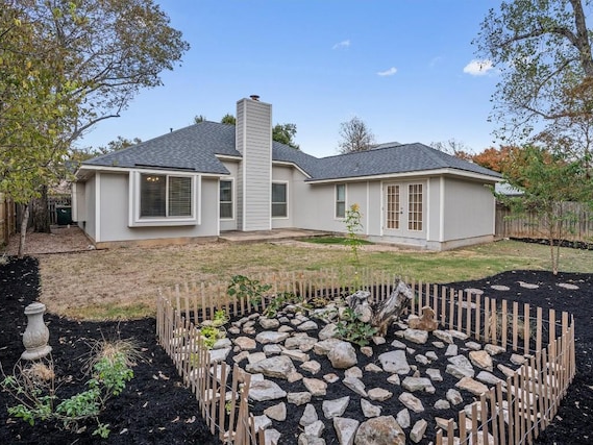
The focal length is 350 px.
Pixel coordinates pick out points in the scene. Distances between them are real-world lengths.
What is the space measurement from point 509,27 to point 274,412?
18.4 meters

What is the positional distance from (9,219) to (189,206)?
7646mm

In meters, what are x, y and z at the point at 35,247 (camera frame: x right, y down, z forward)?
(-7.98, 0.77, 10.83)

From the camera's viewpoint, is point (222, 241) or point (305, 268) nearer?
point (305, 268)

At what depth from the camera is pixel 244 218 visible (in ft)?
45.5

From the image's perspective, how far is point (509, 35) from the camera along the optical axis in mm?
15058

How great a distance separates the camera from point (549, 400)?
251cm

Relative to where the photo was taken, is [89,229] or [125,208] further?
[89,229]

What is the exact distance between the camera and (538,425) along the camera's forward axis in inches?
91.7

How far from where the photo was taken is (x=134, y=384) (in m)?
2.87

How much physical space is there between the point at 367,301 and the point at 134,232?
29.5 feet

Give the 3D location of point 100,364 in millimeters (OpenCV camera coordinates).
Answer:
(-1504, 1090, 2700)

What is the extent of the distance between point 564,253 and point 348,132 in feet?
85.3

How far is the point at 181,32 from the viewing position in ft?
47.8

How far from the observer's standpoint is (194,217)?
11514 millimetres

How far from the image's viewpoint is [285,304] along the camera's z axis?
4.93 m

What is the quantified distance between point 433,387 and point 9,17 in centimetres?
542

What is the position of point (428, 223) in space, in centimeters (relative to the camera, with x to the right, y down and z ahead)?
(426, 4, 1101)

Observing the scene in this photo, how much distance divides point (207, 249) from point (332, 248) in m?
3.82

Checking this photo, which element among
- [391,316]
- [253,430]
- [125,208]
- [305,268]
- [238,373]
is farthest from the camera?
[125,208]

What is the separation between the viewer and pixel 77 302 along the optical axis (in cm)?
517

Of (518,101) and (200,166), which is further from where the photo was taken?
(518,101)

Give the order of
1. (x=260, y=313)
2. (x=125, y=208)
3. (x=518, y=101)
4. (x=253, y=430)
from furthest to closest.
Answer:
(x=518, y=101) > (x=125, y=208) > (x=260, y=313) > (x=253, y=430)
